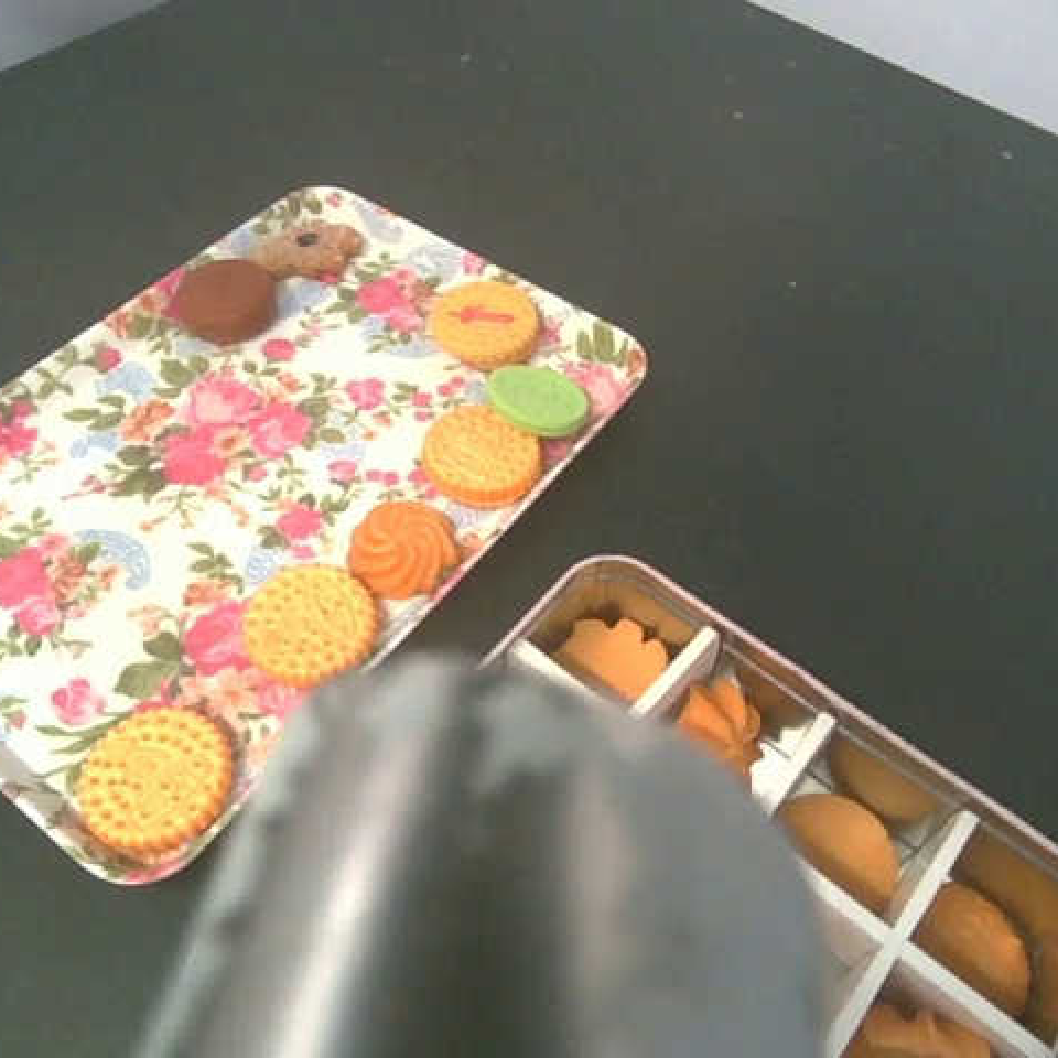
Please say whether the orange cookie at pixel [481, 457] is narrow enough for gripper fingers that open to 3 in. (yes/no)
yes
Which direction, right or left, gets the orange cookie over to the flower-patterned tray at pixel [31, 571]?
left
